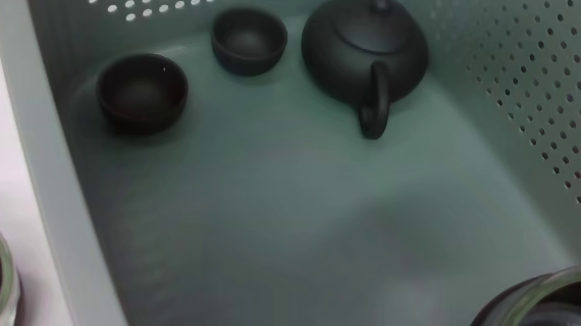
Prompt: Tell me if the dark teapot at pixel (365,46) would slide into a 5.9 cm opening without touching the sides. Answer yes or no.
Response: No

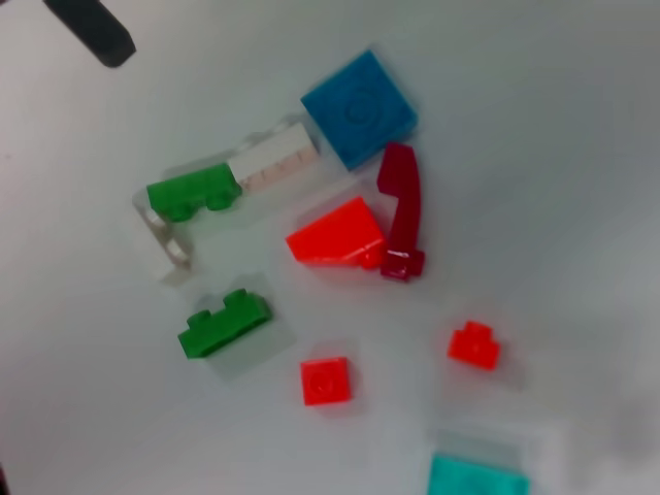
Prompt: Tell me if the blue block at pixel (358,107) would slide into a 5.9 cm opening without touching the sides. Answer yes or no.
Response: Yes

